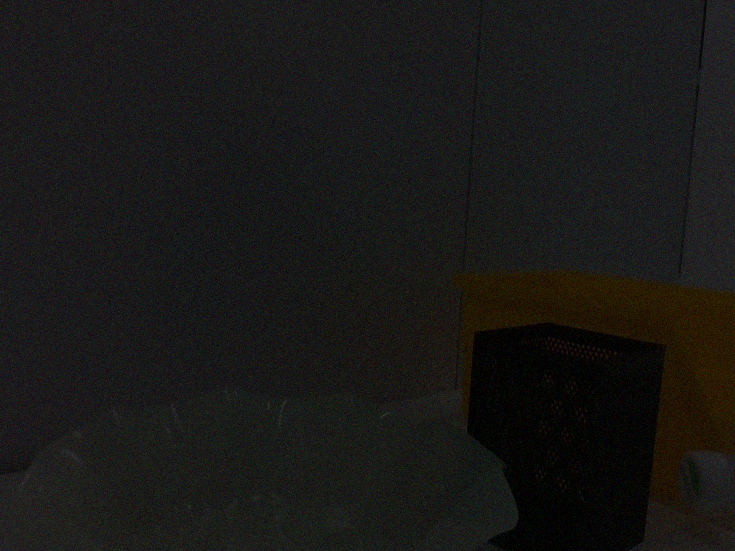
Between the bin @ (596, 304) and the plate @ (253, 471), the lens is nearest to the plate.
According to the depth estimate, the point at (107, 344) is 0.46 m from the camera.
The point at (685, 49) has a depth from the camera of 0.86 m.
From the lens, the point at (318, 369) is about 0.56 m away.
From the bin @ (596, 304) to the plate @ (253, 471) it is 0.24 m.
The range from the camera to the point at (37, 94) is 0.42 m.
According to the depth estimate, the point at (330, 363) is 0.57 m from the camera.
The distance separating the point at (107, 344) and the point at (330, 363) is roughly 0.18 m.
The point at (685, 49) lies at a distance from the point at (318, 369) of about 0.63 m.
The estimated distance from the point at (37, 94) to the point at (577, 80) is 0.53 m.
